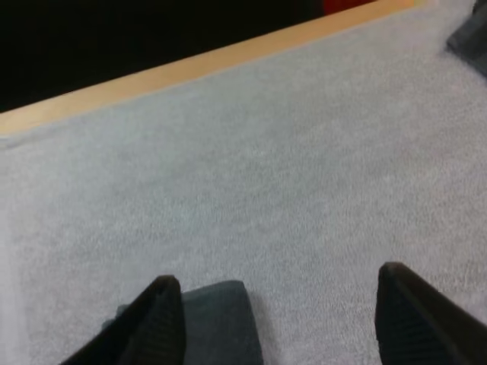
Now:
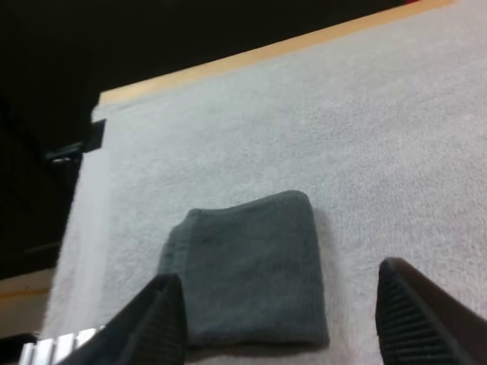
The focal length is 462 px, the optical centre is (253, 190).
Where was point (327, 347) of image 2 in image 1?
out of view
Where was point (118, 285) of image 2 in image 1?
out of view
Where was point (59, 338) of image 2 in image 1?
out of view
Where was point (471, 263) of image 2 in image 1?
out of view
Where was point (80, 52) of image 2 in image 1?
out of view
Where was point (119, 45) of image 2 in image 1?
out of view
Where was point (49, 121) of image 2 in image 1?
out of view
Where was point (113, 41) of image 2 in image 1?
out of view
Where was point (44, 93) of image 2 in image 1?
out of view
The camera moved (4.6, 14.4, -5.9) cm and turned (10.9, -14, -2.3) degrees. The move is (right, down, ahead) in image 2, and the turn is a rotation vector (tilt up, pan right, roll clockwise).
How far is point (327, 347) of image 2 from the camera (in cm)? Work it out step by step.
Same point in image 1: out of view, so can't triangulate
Depth ≈ 28.7 cm
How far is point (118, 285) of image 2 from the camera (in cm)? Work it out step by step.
Same point in image 1: out of view, so can't triangulate
Depth ≈ 38.0 cm
